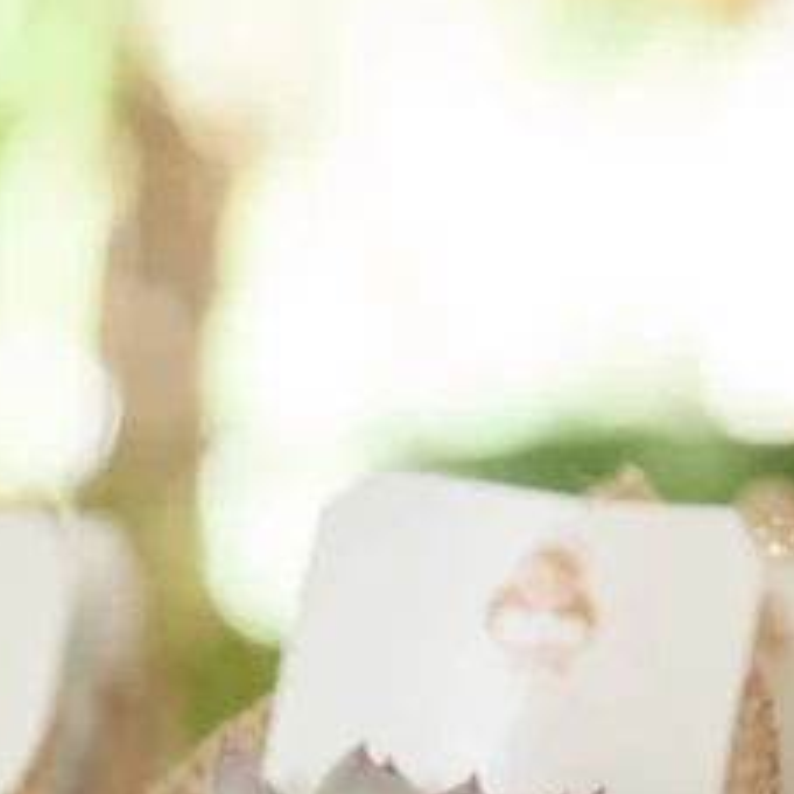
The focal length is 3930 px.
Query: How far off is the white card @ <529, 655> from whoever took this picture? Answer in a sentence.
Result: I'd say 43.6 cm.
